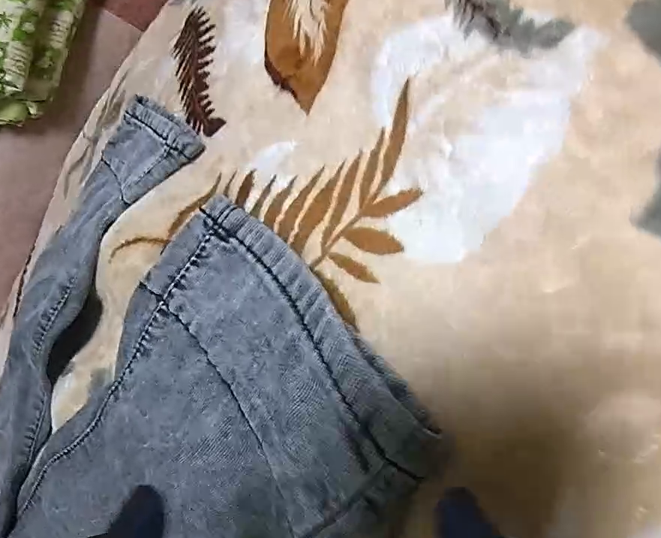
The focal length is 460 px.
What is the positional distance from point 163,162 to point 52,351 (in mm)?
162

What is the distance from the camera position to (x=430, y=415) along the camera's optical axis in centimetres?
13.5

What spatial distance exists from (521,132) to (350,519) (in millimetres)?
145

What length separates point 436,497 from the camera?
0.12 meters

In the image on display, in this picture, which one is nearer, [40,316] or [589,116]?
[589,116]

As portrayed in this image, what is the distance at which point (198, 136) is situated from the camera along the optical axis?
30.6 cm

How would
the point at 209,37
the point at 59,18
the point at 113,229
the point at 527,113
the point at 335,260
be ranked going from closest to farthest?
the point at 527,113 → the point at 335,260 → the point at 113,229 → the point at 209,37 → the point at 59,18

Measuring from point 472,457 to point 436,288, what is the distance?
56mm

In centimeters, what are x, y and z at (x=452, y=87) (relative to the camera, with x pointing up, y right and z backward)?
(7.7, 5.0, -17.7)

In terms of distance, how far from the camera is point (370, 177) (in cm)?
19.0

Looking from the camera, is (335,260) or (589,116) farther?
(335,260)

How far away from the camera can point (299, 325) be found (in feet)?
0.55

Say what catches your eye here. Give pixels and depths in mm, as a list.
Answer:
- blanket (589,258): 123 mm

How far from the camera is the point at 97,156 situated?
17.20 inches

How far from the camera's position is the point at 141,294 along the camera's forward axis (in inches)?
9.02

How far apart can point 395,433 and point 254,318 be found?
82mm

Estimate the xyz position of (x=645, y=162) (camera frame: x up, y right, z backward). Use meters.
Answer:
(0.039, 0.099, -0.120)

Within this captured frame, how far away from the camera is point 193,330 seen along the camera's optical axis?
0.682 feet
